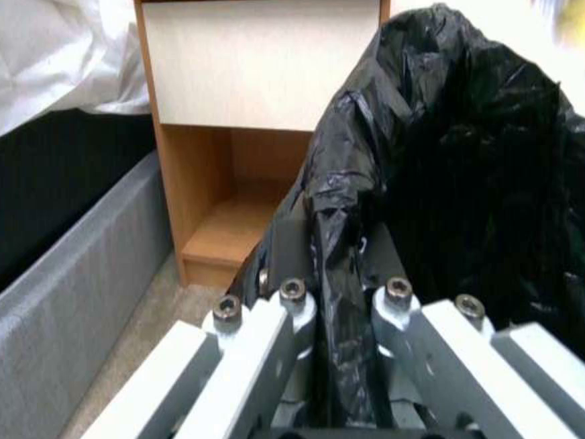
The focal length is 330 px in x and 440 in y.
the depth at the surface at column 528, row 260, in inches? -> about 7.7 in
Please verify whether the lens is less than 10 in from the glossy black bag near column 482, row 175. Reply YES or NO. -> YES
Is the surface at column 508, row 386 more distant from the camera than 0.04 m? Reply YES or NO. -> YES
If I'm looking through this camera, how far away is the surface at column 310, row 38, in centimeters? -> about 46.2 cm
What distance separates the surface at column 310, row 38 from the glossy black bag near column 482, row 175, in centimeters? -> about 34.4 cm
